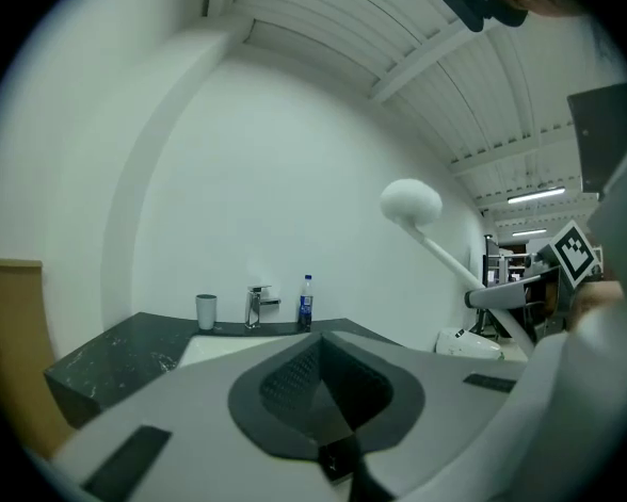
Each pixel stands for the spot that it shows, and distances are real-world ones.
* **Euclidean point (381, 139)–point (284, 246):** 137 cm.
* **point-to-point distance point (308, 154)–point (195, 141):** 66 cm.
* **point (381, 139) camera depth:** 127 cm.
* **distant one of point (292, 125), point (227, 291):** Point (292, 125).
* **point (308, 154) distance to camera:** 94 cm.
* **range to point (284, 246):** 85 cm.
